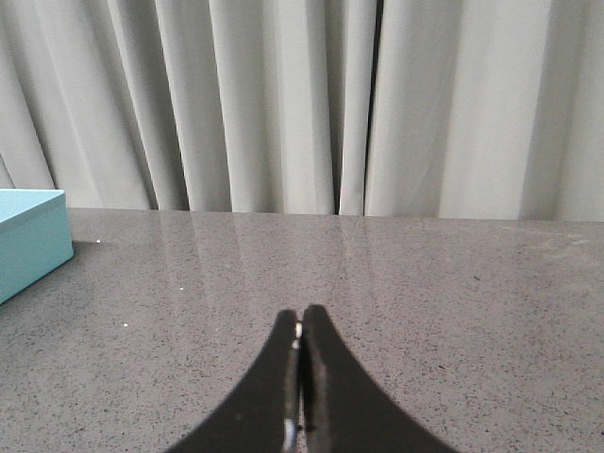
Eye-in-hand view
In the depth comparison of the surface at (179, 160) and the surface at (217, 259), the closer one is the surface at (217, 259).
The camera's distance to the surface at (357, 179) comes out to 758 millimeters.
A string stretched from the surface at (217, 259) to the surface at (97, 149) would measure 358 millimeters.
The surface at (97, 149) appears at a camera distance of 847 millimeters.
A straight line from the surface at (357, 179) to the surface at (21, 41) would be 632 millimeters long.
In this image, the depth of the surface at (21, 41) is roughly 818 millimeters.
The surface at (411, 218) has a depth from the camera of 750 millimeters.
